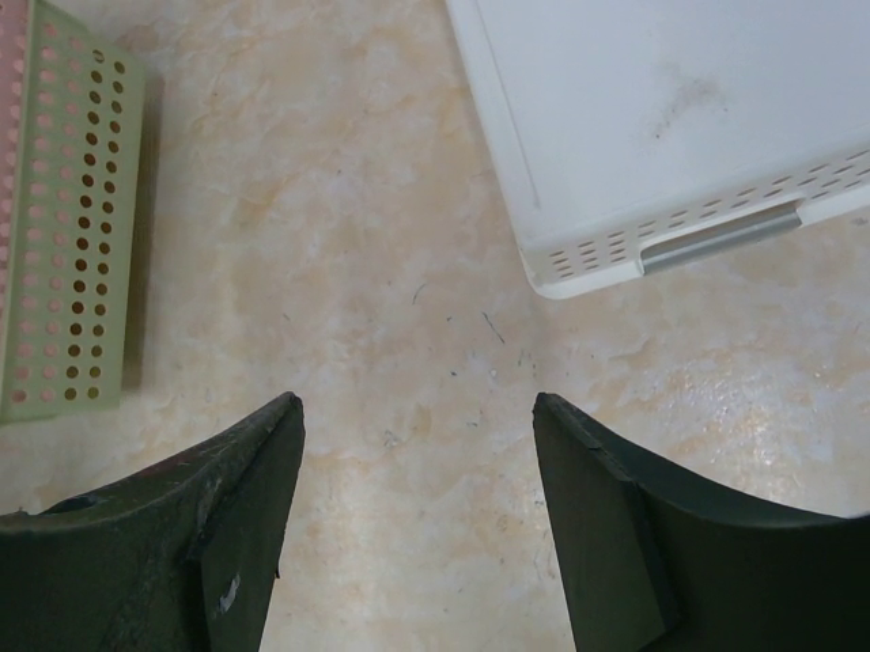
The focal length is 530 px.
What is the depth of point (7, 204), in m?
0.34
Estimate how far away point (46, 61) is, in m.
0.34
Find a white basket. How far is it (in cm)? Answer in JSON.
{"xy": [669, 132], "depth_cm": 23.0}
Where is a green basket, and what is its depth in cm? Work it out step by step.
Location: (76, 135)
Opposite edges: (11, 210), (132, 220)
Apparent size = √((132 − 11)² + (220 − 210)²) = 121 px
Actual size ≈ 7.9 cm
Depth = focal length × actual size ÷ apparent size = 530 × 7.9 ÷ 121 = 34.6 cm
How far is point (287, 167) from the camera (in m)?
0.39
